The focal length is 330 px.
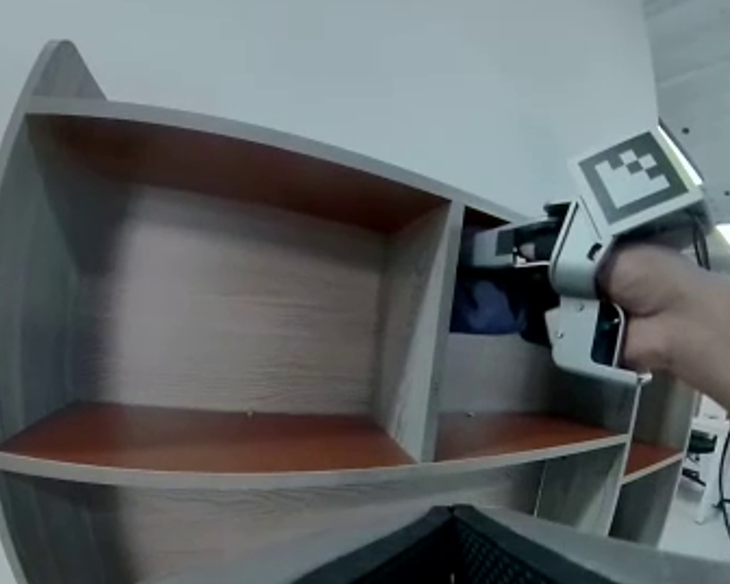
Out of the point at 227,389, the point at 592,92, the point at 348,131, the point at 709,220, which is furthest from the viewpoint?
the point at 592,92

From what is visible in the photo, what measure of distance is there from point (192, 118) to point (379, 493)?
1.303ft

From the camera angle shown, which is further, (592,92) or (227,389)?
(592,92)

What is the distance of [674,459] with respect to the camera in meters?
0.349

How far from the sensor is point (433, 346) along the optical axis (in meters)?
0.237

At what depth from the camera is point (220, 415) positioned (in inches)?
11.81

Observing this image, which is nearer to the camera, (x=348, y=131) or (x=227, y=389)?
(x=227, y=389)

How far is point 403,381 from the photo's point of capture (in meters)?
0.277

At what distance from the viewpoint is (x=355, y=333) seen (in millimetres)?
354

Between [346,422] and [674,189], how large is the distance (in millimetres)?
328

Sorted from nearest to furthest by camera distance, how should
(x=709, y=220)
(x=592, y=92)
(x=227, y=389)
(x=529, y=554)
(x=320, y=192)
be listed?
1. (x=529, y=554)
2. (x=709, y=220)
3. (x=320, y=192)
4. (x=227, y=389)
5. (x=592, y=92)

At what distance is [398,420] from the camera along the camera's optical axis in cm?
27.2

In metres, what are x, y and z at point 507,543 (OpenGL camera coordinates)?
(0.033, -0.064, -0.063)

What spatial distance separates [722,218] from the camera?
2.356m

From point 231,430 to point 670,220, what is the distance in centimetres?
35.2

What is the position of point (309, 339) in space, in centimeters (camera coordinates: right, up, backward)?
(-5.7, -4.8, -34.1)

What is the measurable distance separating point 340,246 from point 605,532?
51.4 cm

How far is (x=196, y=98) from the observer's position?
32.7 centimetres

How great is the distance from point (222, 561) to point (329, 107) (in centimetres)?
51.2

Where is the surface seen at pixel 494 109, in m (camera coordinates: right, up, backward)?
(0.171, 0.273, -0.432)

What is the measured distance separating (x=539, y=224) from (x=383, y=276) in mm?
191

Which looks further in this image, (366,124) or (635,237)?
(366,124)

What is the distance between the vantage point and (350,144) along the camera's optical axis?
0.370m
